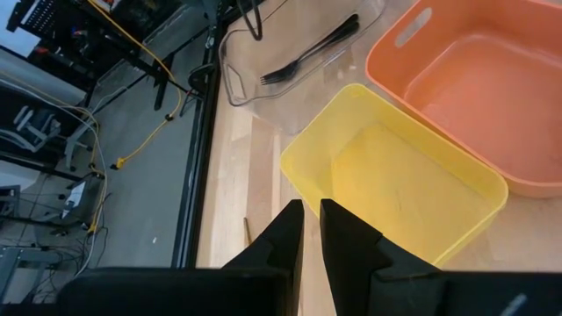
[INFO] side shift to align with the thin black utensil seen at (x=346, y=30): 8.5 centimeters to the right
[INFO] side shift to align with the yellow tray seen at (x=365, y=159): 8.7 centimeters to the right
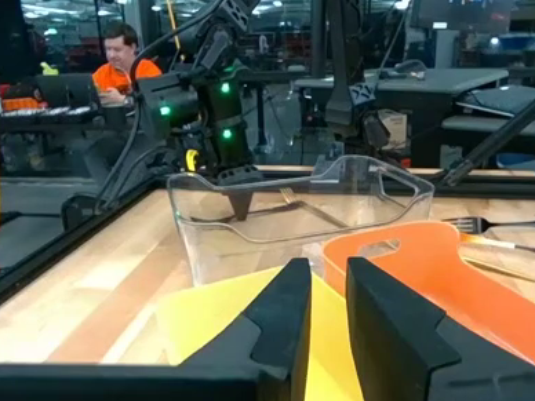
[INFO] side shift to align with the yellow tray seen at (x=199, y=310): 7.9 centimeters to the left
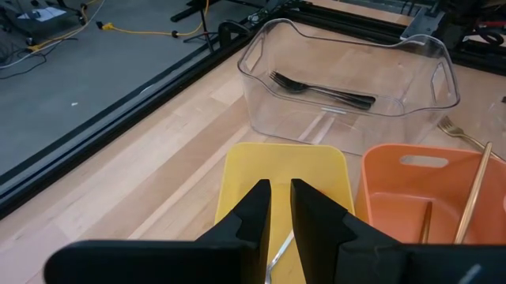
[INFO] side shift to align with the yellow tray seen at (x=280, y=162): 1.9 centimeters to the right
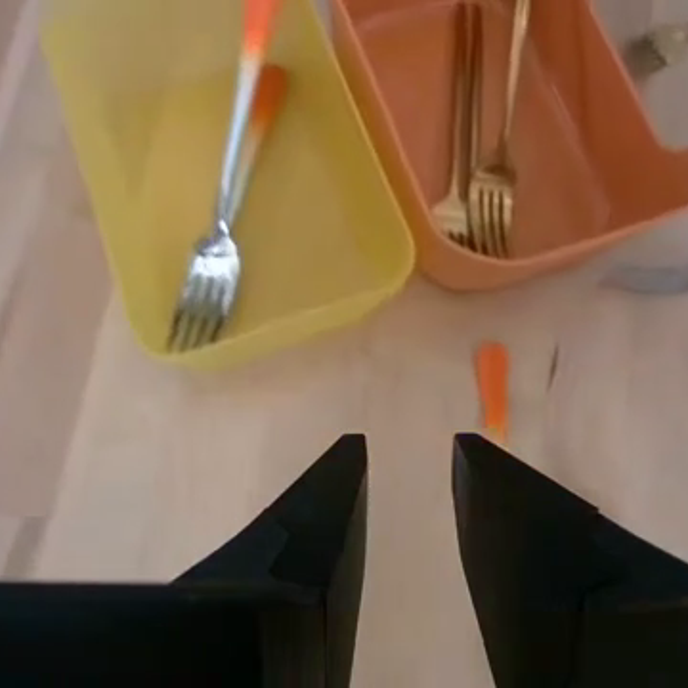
[INFO] side shift to align with the orange handle seen at (x=490, y=356): 6.4 centimeters to the right
